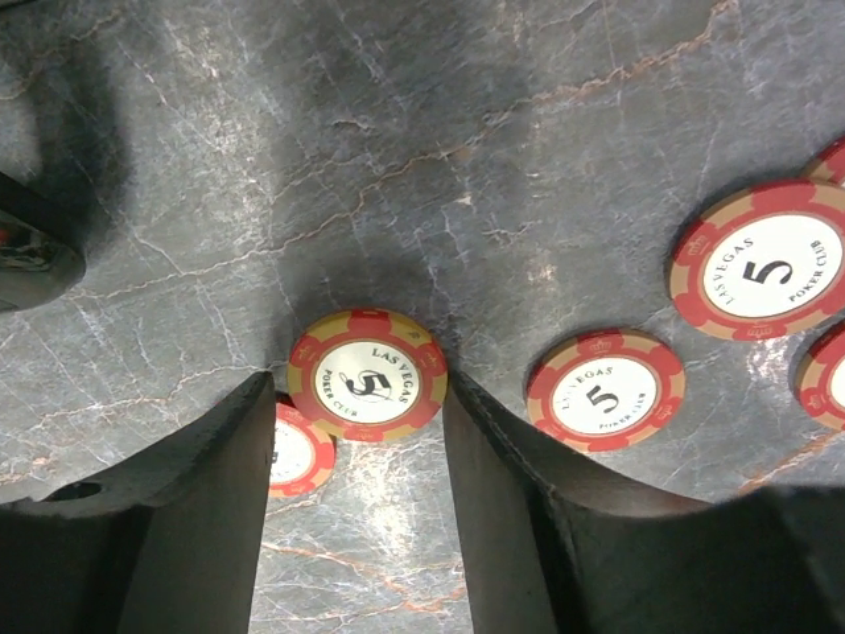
Q1. Is the top chip seen at (774, 258) positioned to the left or right of the gripper in this frame?
A1. Hmm, right.

Q2. If you want to line up with the red-white chip seen at (608, 383), is it a left or a right move?
A2. right

